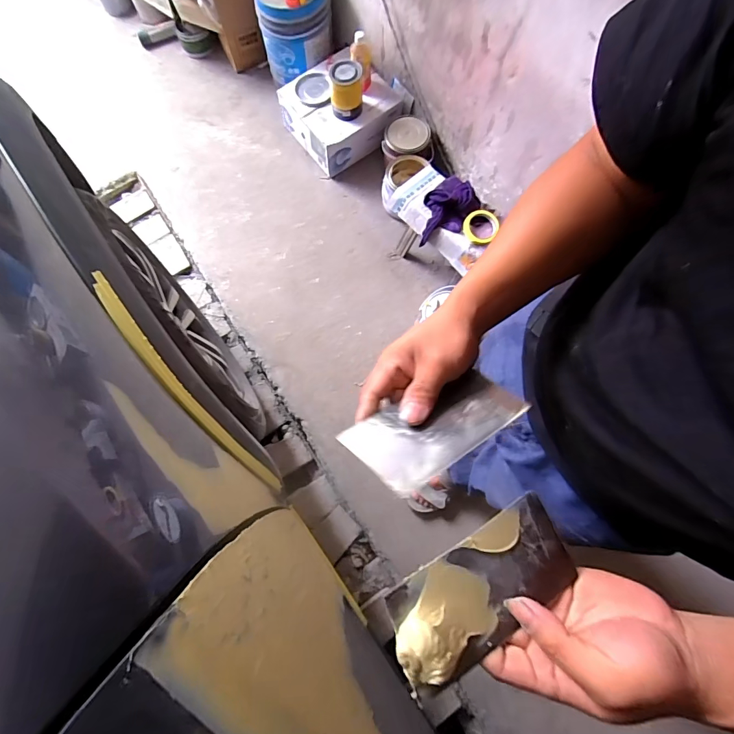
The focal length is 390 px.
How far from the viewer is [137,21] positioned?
5.290 ft

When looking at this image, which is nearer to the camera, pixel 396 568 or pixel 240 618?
pixel 240 618

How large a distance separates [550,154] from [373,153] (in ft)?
2.272

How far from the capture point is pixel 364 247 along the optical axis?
4.583 feet

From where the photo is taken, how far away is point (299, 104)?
4.351 feet

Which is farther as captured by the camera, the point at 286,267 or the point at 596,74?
the point at 286,267

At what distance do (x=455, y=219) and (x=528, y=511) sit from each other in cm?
99.8

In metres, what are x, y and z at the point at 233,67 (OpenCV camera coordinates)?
(-0.587, -1.315, 1.591)

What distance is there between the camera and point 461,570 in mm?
277

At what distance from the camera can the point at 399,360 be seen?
0.340m

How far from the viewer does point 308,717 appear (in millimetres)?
296

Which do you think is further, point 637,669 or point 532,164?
point 532,164

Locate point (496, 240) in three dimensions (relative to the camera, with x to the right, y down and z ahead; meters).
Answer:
(0.119, -0.120, 0.374)

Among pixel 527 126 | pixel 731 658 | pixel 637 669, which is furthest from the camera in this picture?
pixel 527 126

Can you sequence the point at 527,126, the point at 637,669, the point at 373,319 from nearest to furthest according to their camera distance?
the point at 637,669
the point at 527,126
the point at 373,319

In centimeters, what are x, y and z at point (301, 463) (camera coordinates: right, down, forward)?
(-21.3, 29.9, 125.7)

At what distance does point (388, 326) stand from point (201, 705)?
1159 millimetres

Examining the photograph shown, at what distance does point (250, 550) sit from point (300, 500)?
35.61 inches

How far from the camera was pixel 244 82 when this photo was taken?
1.566m

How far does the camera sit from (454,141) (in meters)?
1.313

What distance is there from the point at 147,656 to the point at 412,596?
15.6 cm

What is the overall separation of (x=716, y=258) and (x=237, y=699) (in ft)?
1.231

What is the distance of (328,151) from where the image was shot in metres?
1.327
